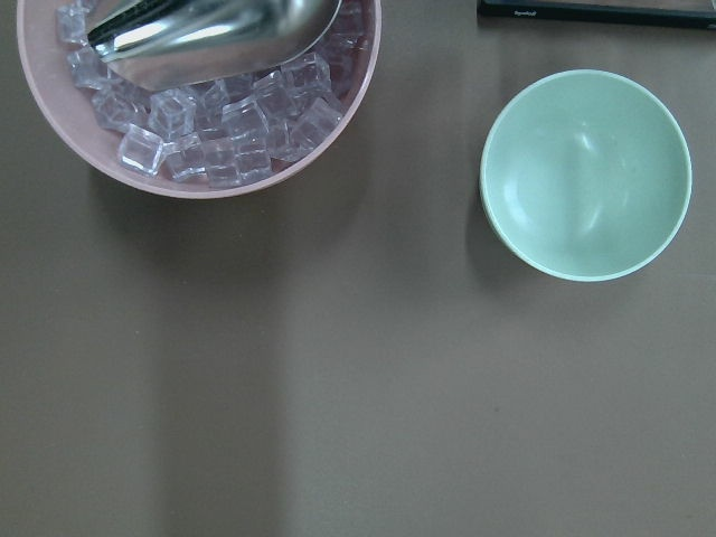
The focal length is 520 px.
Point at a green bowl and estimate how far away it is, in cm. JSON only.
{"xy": [585, 173], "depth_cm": 37.3}
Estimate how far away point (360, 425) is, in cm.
37.3
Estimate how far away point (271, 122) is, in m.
0.318
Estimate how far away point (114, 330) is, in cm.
36.9
